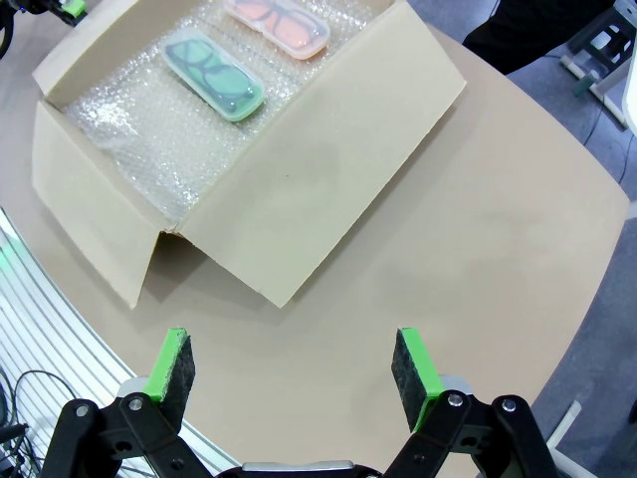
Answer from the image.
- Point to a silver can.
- not in view
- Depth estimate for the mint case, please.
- around 388 mm
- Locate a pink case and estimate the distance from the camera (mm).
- (277, 22), 395 mm
